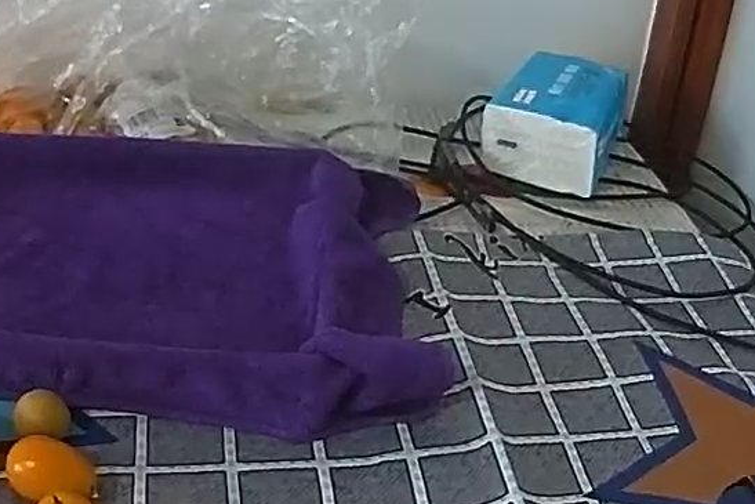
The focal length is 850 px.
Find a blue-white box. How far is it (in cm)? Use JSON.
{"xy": [556, 123], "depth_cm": 59.9}
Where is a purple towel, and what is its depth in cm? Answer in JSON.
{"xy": [87, 261], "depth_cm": 49.7}
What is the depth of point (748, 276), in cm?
56.1
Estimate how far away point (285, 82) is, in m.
0.647
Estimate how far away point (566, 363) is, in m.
0.459
